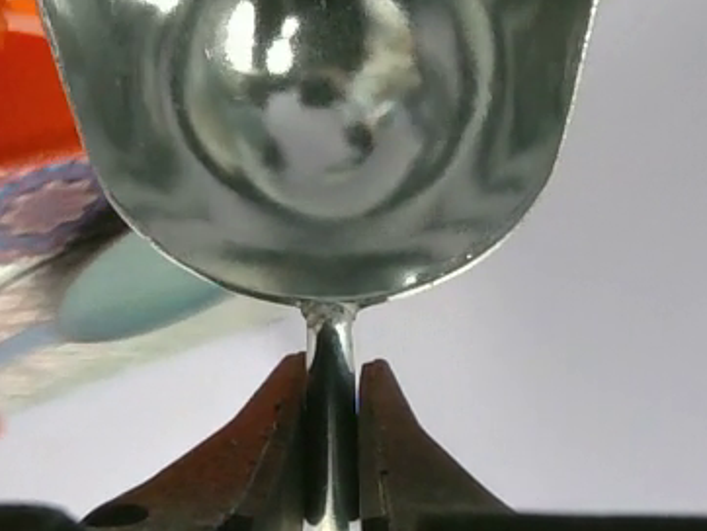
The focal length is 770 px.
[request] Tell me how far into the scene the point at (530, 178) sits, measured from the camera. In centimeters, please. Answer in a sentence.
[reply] The estimated depth of the point at (530, 178) from the camera is 10.8 centimeters.
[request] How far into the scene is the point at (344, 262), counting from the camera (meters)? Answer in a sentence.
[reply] The point at (344, 262) is at a depth of 0.111 meters.
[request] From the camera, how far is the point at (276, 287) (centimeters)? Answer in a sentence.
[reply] The point at (276, 287) sits 11.3 centimeters from the camera.
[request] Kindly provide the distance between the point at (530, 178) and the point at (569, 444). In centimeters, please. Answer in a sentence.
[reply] The actual distance between the point at (530, 178) and the point at (569, 444) is close to 63.0 centimeters.
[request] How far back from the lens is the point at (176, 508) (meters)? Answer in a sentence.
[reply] The point at (176, 508) appears at a camera distance of 0.075 meters.
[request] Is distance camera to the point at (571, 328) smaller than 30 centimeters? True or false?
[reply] False
